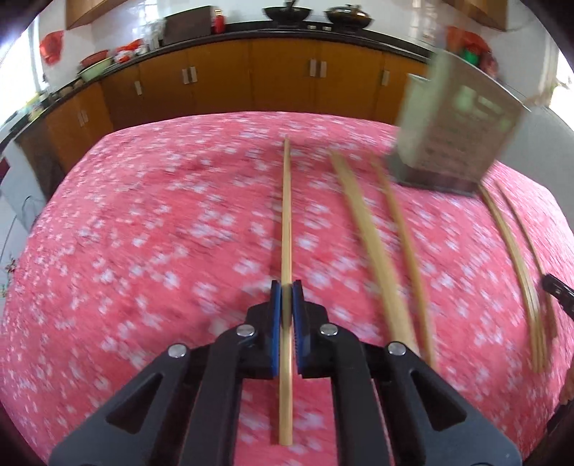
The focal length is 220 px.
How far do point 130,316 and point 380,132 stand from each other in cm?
33.6

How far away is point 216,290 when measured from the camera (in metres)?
0.125

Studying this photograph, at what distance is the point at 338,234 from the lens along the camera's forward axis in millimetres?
154

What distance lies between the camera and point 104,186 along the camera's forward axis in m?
0.184

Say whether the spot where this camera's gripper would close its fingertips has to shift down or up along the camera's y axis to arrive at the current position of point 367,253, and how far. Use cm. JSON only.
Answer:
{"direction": "up", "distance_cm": 2.2}

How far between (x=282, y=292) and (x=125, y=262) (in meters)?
0.118

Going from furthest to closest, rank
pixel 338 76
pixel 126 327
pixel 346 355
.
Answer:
pixel 338 76 → pixel 126 327 → pixel 346 355

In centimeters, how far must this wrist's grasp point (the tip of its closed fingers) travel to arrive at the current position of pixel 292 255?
2.5

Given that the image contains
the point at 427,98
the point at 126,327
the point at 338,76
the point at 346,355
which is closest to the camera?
the point at 346,355

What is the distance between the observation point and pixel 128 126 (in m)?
1.191

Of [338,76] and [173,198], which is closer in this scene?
[173,198]

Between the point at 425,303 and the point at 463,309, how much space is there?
1.53 inches

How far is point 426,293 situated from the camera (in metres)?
0.126

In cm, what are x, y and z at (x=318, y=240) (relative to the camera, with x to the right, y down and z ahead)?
(2.2, 0.4, 15.0)

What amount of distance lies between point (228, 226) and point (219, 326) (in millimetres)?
72

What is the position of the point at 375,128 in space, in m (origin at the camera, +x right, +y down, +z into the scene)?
(0.125, -0.148, 0.266)

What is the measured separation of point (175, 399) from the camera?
4.4cm

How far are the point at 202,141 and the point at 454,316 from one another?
0.296 metres

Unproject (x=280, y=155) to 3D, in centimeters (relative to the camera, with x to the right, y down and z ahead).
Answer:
(-0.5, -7.9, 21.1)

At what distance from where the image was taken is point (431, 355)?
0.323ft

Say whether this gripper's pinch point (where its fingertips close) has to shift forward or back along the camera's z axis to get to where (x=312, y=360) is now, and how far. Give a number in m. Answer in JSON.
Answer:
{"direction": "back", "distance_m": 0.063}

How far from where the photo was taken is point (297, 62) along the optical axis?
94.4cm

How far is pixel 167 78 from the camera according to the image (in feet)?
3.148

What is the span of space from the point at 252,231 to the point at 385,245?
0.315 ft

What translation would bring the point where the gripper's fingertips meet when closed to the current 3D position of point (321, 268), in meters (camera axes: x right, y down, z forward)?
(0.023, -0.013, 0.007)

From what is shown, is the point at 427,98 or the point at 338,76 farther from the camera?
the point at 338,76

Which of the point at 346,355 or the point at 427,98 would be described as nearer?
the point at 346,355
